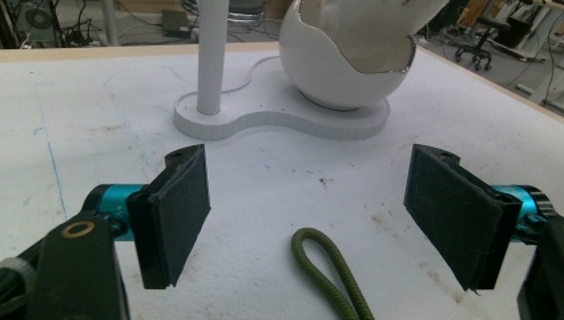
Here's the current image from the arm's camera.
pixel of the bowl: x=346, y=74
